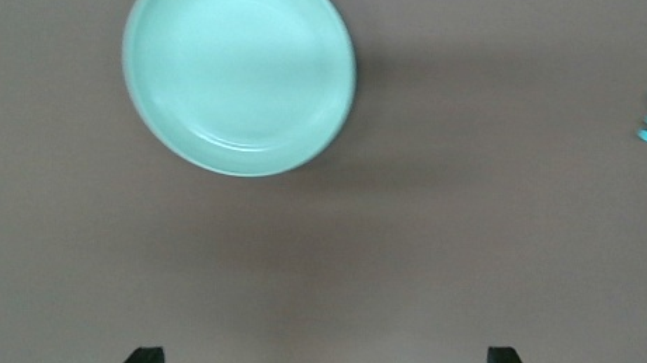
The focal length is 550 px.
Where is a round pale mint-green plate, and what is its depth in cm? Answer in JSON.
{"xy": [240, 55], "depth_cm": 48.3}
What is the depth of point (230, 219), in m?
0.552
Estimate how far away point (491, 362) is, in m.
0.145
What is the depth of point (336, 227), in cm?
55.3
